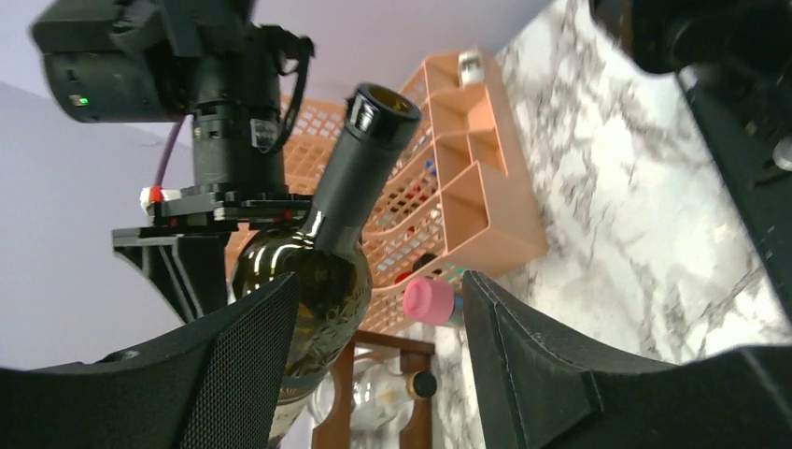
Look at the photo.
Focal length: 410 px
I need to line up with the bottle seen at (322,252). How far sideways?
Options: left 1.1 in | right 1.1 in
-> left 1.1 in
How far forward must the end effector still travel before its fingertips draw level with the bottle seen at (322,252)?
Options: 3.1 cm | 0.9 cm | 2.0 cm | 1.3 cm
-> 3.1 cm
